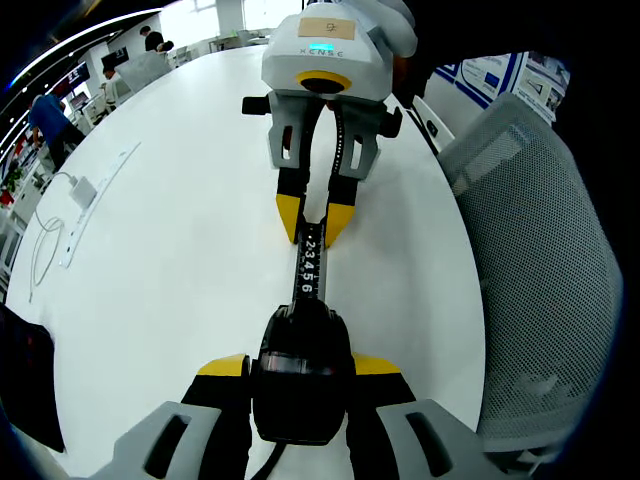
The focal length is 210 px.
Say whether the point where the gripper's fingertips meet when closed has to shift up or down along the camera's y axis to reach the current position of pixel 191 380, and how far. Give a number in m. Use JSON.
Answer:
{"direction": "down", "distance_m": 0.050}

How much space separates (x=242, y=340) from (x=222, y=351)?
0.021 metres

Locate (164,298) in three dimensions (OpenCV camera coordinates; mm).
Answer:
(-139, 43, 169)

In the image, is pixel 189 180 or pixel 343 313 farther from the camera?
pixel 189 180

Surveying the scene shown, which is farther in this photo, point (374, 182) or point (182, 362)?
point (374, 182)

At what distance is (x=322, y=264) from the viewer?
0.606 ft

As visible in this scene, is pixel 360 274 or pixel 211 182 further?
pixel 211 182

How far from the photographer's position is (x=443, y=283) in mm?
187

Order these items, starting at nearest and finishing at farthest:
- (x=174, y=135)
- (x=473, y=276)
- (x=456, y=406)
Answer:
(x=456, y=406)
(x=473, y=276)
(x=174, y=135)

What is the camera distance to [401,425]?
0.045 meters

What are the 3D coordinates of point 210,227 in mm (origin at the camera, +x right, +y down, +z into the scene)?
(-103, -27, 205)

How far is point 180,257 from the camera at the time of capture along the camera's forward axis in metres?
0.189

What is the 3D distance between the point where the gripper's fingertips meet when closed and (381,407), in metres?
0.063

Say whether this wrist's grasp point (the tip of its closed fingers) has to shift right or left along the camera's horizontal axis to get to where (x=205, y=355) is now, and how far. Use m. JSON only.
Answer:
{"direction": "left", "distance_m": 0.091}

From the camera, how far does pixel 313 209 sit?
0.219 metres

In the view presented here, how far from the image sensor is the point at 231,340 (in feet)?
0.517

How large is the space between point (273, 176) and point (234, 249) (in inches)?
4.06

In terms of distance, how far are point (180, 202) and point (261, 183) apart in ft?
0.341

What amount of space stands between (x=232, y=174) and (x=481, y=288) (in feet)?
1.170

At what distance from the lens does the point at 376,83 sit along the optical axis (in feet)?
0.273

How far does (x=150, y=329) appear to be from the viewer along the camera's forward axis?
0.153 metres

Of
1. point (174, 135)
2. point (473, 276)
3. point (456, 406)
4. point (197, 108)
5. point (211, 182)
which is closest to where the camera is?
point (456, 406)

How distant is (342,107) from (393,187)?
14.1 centimetres

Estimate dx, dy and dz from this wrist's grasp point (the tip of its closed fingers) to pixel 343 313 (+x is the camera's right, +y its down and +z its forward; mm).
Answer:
(26, -8, 57)

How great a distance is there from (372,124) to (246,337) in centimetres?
19.4

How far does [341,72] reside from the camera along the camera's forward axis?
7.9 centimetres

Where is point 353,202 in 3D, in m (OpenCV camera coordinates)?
(0.036, -0.041, 0.166)
